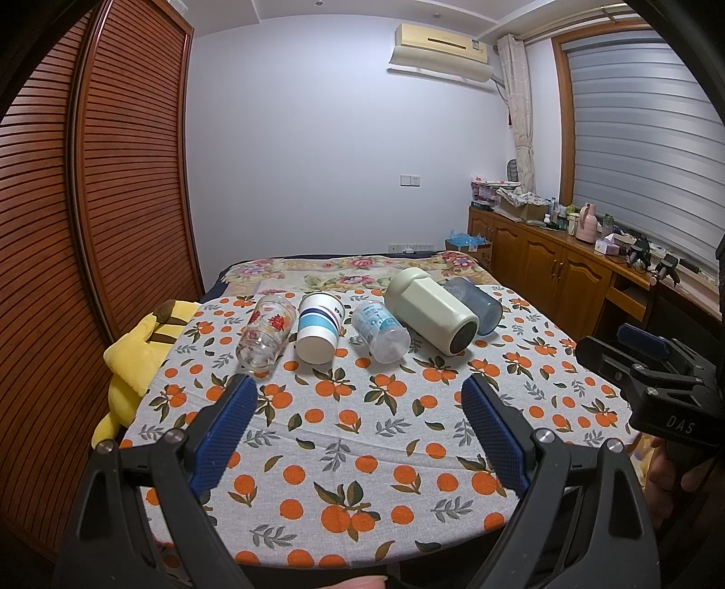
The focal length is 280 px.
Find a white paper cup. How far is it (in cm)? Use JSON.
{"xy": [321, 309], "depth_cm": 37.4}
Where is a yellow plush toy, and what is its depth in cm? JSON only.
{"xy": [134, 359], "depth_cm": 42.6}
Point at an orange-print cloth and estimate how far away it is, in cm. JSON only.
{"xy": [358, 463], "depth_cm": 23.1}
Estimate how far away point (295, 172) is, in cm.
202.4
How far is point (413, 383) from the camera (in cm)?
33.2
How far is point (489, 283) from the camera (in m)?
1.244
